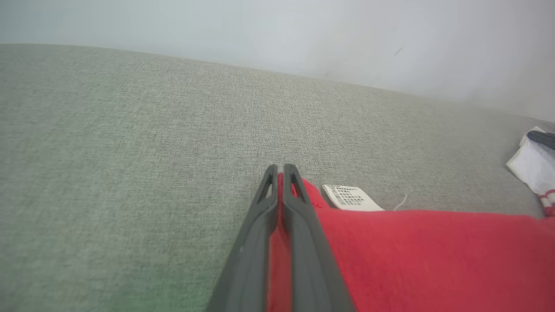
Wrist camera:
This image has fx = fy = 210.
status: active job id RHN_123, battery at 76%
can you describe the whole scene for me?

a dark gripper is reaching over a grey textured surface, with its jaws at a piece of red fabric that has a white printed label. a pale wall runs along the top, and something white with dark and red parts is at the right edge.

Guess how far the spot at pixel column 503, row 174 is from the lens. Give it in millimeters. Reply in plain English.

In camera coordinates, the spot at pixel column 503, row 174 has a depth of 212 mm.

Where along the depth axis is the spot at pixel column 70, row 58, counting from the camera, in millimeters? Reply in plain English.

The estimated depth of the spot at pixel column 70, row 58 from the camera is 188 mm.

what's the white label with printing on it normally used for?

it's normally used to give printed information about the item it's attached to.

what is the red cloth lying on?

the red cloth is lying on a grey, fabric-like surface.

Guess how far the pale wall @ column 260, row 26 is from the lens. Give it in millimeters. Reply in plain English.

Relative to the camera, the pale wall @ column 260, row 26 sits at a depth of 345 mm.

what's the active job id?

it's RHN_123

